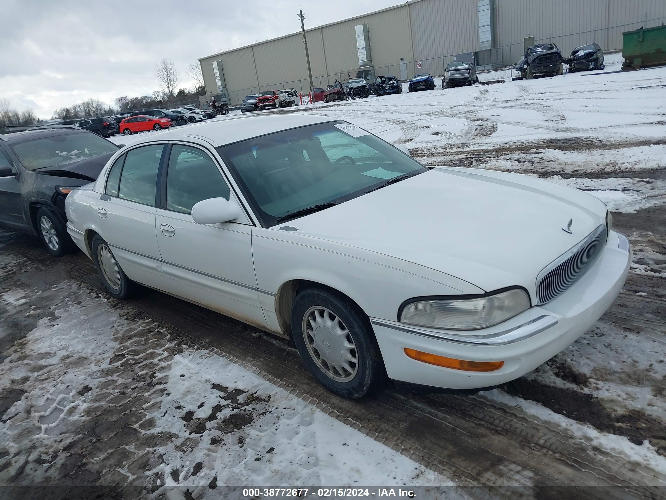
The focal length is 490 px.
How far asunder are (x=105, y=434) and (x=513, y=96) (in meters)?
18.4

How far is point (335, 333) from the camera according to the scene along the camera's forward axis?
271 cm

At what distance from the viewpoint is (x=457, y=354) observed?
2.21 meters

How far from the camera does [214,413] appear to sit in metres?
2.93

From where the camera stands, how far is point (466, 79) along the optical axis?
93.6 ft

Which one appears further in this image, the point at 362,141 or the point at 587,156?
the point at 587,156

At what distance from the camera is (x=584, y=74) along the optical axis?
2328cm

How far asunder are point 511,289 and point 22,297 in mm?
5215

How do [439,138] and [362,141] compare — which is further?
[439,138]

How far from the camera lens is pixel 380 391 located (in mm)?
2928

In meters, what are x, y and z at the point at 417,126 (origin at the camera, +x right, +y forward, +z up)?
(2.39, 13.84, 3.47)

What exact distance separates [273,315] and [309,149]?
4.17ft

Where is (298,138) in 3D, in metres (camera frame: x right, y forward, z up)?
(-0.26, 3.68, 0.84)

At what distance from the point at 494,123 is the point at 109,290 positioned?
10.4m

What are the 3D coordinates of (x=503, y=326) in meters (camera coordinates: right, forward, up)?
(0.77, 2.21, -0.35)

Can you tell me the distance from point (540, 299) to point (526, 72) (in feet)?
93.9

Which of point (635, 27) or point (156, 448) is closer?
point (156, 448)

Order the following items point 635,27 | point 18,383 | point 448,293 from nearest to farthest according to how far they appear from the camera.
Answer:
point 448,293
point 18,383
point 635,27

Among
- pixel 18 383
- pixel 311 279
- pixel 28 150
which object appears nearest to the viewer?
pixel 311 279

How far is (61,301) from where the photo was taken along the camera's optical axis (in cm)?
505

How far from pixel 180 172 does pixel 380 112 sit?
1684 cm

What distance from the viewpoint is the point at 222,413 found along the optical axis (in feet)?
9.59

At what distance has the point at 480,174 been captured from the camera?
12.1ft
